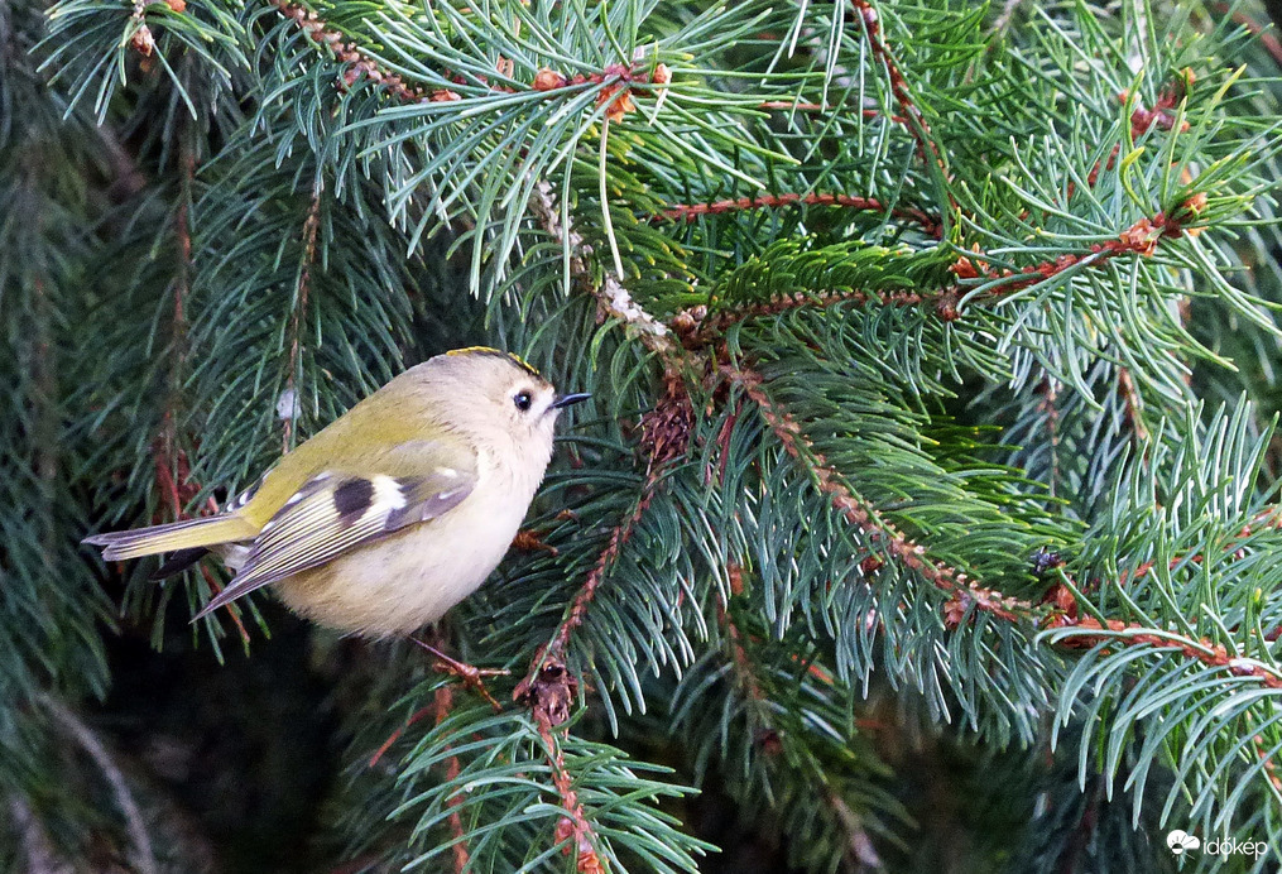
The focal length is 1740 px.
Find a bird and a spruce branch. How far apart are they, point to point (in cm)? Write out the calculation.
Bird: pixel (383, 500), depth ≈ 33.5 cm
Spruce branch: pixel (875, 523), depth ≈ 24.3 cm
Offset in the image plane ≈ 8.3 cm
Depth offset = 33.5 − 24.3 = 9.2 cm
Total distance = √(offset in the image plane² + depth offset²) = √(8.3² + 9.2²) = 12.4 cm
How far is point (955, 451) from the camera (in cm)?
26.4
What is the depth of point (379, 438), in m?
0.34
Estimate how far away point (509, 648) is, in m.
0.28
